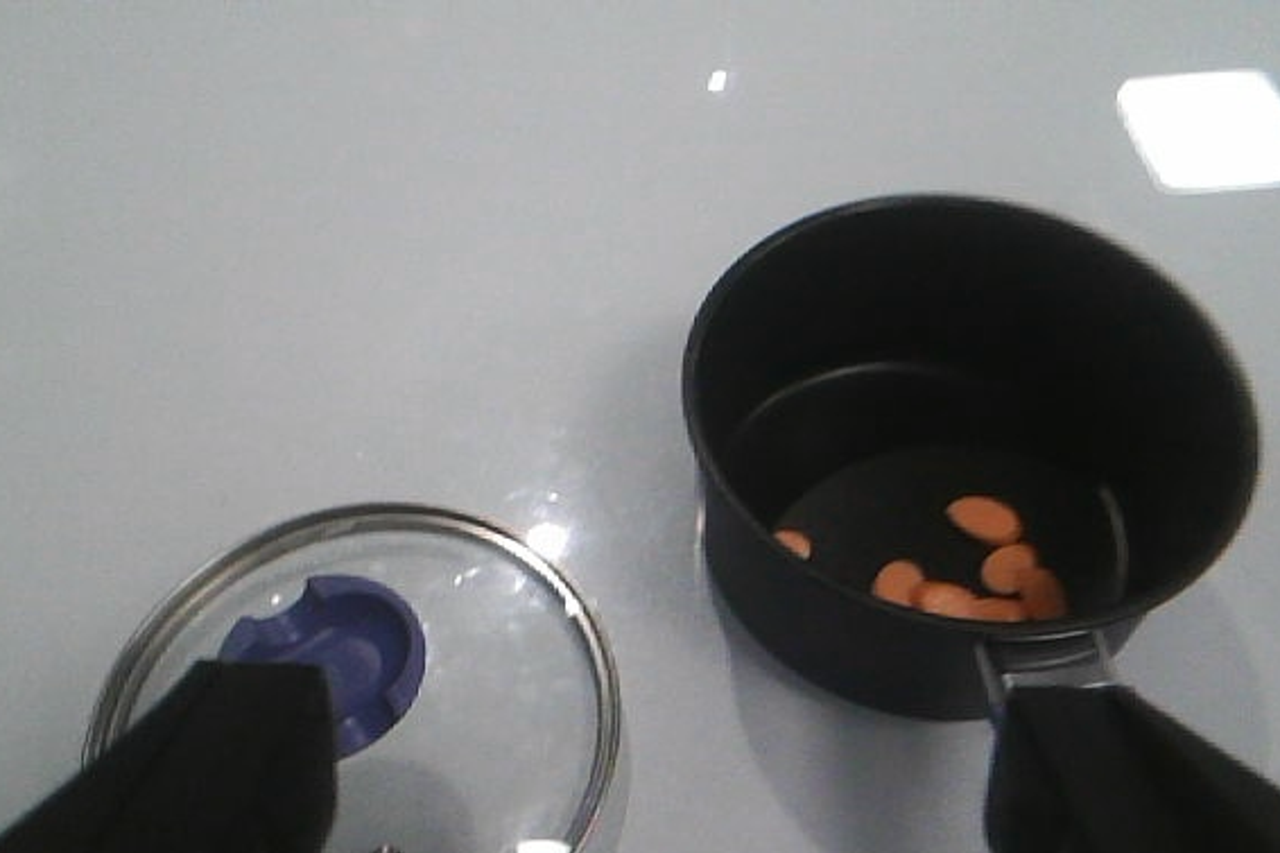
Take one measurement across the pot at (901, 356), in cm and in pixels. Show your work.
Real span ≈ 16.2 cm
Edge pixels: (705, 489), (1253, 410)
Span in the image = √((1253 - 705)² + (489 - 410)²) = 554 px
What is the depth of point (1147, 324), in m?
0.363
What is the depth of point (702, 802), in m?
0.357
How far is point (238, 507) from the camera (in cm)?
42.0
